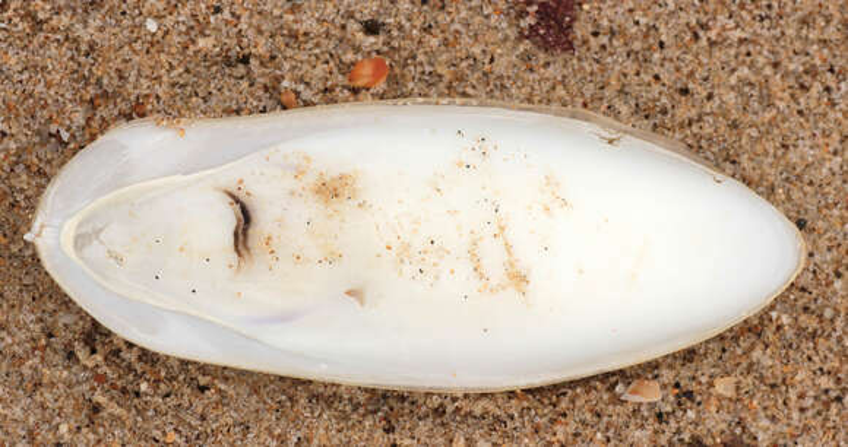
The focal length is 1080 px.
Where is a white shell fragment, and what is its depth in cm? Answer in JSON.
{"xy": [411, 241], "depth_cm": 19.5}
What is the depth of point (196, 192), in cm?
19.4
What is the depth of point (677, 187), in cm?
20.1
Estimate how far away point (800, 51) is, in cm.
21.8
